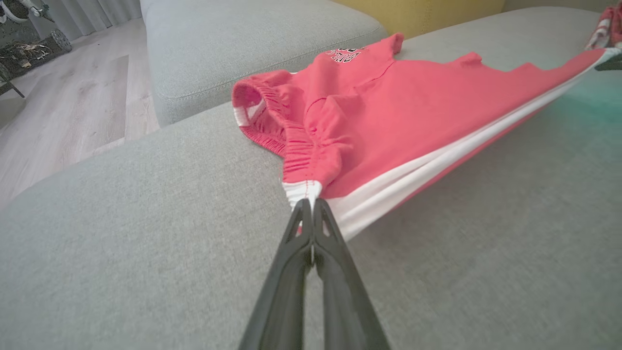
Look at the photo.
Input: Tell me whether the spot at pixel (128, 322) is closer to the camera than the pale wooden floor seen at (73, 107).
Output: yes
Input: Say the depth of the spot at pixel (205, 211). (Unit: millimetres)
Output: 192 mm
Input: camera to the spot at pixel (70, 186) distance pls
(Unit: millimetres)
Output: 254 mm
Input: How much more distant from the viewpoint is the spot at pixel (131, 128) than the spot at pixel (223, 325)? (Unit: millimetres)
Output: 902 mm
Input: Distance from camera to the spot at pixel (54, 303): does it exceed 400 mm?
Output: no
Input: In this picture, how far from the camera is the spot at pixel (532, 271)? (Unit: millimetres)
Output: 137 mm
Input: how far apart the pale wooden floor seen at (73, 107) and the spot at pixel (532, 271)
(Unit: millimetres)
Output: 1903 mm
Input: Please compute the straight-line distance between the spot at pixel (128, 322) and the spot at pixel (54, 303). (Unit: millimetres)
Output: 73 mm
